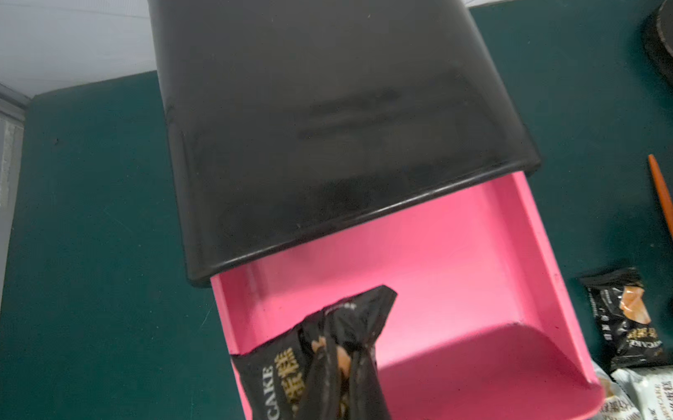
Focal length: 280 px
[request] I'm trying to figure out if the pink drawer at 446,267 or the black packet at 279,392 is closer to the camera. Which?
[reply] The black packet
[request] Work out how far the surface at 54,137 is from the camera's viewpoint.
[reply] 388mm
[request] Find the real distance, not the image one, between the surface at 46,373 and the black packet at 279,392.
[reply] 393mm
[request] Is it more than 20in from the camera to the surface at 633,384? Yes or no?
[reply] No
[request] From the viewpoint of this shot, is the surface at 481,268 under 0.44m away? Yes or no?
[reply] Yes
